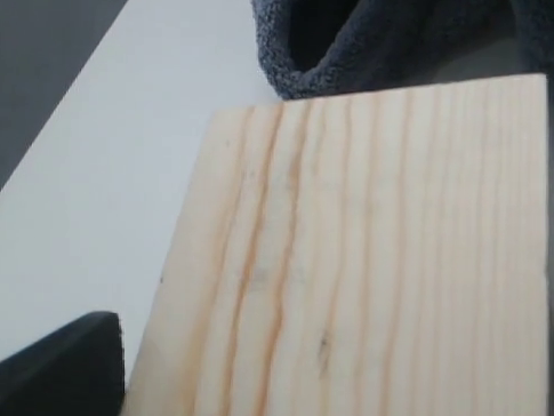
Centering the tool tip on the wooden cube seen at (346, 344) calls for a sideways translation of 1 mm to the left.
